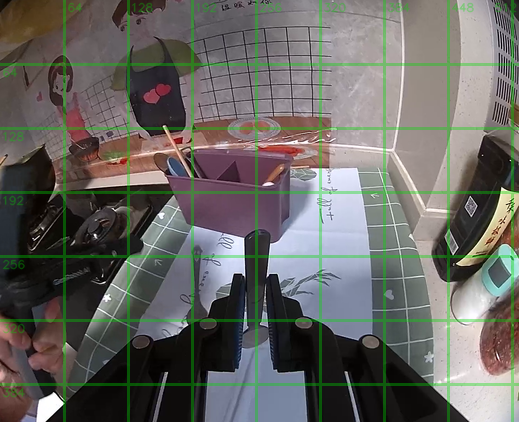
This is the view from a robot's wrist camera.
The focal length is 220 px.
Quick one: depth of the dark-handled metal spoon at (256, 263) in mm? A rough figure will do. 113 mm
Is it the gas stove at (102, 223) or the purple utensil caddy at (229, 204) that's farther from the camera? the gas stove
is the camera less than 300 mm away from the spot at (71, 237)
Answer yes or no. no
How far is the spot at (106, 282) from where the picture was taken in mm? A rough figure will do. 295 mm
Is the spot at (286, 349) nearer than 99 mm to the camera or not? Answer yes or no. yes
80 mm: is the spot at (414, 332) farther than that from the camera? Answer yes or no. yes
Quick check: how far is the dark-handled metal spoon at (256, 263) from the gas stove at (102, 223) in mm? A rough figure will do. 419 mm
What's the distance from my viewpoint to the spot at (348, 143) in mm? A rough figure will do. 435 mm
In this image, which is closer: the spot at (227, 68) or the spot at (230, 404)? the spot at (230, 404)
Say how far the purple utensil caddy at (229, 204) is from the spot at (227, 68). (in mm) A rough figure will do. 288 mm
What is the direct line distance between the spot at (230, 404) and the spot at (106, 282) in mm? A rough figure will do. 277 mm
